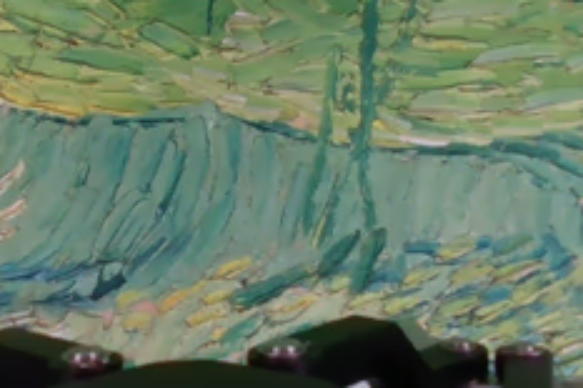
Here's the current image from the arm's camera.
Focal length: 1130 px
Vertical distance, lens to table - 440 millimetres
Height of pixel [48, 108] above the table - 0 millimetres
